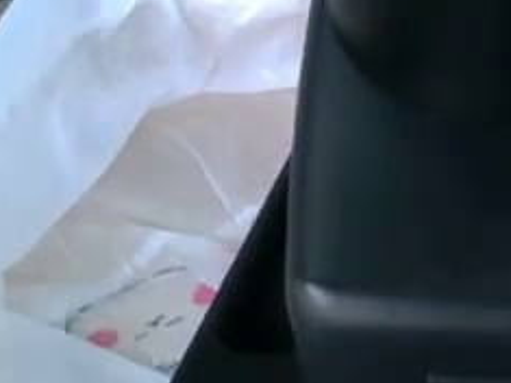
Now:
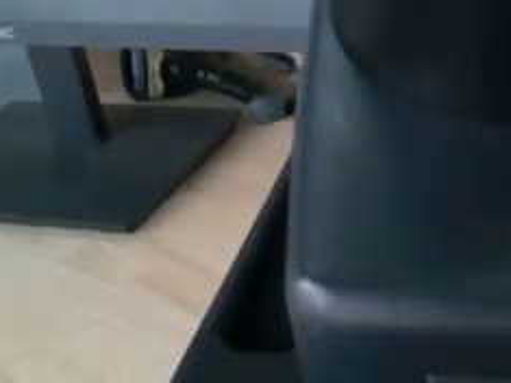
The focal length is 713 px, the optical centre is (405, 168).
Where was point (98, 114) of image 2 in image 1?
out of view
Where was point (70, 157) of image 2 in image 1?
out of view
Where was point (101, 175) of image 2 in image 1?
out of view
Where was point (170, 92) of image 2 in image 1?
out of view
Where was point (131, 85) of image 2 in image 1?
out of view
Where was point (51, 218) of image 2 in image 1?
out of view
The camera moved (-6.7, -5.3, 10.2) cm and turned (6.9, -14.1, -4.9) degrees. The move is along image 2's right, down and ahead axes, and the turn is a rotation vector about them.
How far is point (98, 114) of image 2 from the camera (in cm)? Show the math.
Same point in image 1: out of view, so can't triangulate
Estimated depth ≈ 54.2 cm
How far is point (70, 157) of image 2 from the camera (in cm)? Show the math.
Same point in image 1: out of view, so can't triangulate
Estimated depth ≈ 53.0 cm
